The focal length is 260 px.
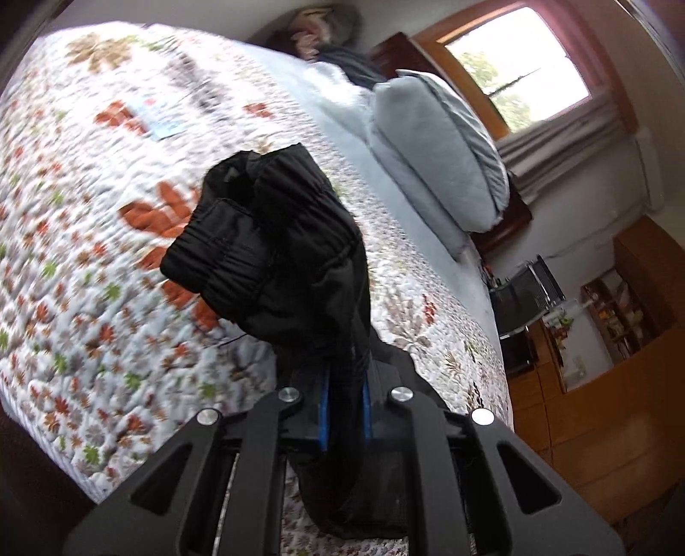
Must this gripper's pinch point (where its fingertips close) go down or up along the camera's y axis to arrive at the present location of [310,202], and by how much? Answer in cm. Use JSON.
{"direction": "up", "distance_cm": 6.1}

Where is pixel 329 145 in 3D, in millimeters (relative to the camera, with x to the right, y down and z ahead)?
(-39, -363, 636)

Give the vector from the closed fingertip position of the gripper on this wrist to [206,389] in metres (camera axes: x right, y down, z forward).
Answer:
(-0.101, 0.045, 0.033)

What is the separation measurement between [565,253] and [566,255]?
0.069 feet

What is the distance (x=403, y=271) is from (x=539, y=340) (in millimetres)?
2054

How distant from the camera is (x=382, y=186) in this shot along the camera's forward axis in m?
0.820

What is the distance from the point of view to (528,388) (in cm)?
159.9

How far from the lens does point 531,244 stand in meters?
2.016

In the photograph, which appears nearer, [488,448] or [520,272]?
[488,448]

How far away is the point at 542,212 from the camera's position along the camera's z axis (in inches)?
70.98

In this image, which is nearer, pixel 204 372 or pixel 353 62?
pixel 204 372

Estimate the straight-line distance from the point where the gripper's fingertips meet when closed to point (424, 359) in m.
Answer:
0.417

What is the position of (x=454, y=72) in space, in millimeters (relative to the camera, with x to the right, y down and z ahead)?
(816, -1557, 1367)

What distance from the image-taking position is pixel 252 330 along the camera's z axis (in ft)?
0.319

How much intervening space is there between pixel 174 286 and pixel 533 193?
2.326 meters

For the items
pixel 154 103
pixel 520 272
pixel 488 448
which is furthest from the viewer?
pixel 520 272

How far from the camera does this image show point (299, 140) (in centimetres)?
50.7

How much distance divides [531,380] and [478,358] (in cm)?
152.2

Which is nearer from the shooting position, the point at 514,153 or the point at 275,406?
the point at 275,406

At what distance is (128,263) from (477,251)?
2.142 meters

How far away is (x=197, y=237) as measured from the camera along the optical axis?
0.086 metres

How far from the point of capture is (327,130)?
2.261 ft

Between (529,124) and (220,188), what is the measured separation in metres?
2.459

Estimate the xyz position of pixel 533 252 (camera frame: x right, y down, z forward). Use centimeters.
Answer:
(182.6, -27.9, 205.8)

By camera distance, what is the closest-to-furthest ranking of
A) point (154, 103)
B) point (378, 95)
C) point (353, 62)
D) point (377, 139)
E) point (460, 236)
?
point (154, 103)
point (378, 95)
point (377, 139)
point (460, 236)
point (353, 62)

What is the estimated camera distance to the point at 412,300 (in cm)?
59.0

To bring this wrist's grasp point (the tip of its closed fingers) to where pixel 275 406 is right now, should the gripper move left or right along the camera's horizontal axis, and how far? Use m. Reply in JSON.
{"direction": "left", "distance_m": 0.020}
